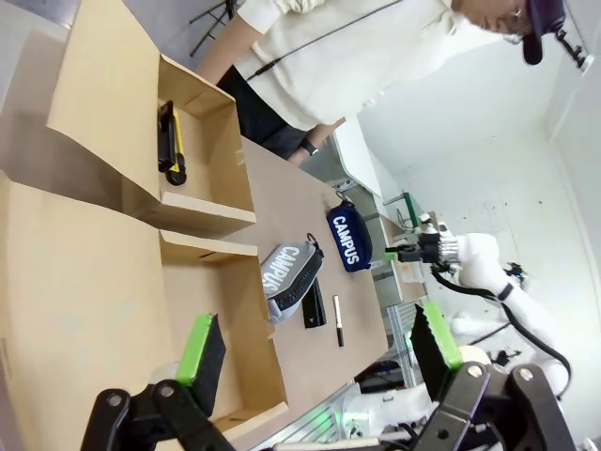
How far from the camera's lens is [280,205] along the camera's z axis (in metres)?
0.787

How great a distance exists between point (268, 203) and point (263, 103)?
0.931 ft

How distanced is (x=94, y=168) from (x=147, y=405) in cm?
38.4

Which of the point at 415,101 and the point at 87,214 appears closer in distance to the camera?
the point at 87,214

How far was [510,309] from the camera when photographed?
80.1 cm

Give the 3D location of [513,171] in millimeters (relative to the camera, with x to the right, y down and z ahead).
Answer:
(2139, -595, 2937)

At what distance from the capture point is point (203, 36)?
200.3cm

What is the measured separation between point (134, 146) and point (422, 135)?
294.1 cm

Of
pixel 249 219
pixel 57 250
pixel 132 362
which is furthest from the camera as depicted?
pixel 249 219

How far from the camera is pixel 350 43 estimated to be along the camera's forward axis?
0.677 meters

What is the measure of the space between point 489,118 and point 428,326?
129.35 inches

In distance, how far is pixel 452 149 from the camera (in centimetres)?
313.6

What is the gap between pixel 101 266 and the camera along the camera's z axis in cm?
24.9

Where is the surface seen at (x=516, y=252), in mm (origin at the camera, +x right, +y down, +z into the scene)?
(2053, 207, 2802)

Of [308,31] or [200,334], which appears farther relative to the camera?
[308,31]

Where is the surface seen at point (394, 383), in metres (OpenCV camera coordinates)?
(0.680, 1.108, 2.233)

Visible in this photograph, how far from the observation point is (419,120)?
2.672 metres

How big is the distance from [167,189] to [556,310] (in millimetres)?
3363

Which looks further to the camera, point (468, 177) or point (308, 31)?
point (468, 177)

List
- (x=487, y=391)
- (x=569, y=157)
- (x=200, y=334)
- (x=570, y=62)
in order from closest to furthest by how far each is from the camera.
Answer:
(x=487, y=391), (x=200, y=334), (x=570, y=62), (x=569, y=157)

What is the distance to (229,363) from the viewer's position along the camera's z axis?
487 millimetres

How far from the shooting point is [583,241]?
8.083ft

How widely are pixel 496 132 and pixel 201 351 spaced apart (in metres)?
3.564
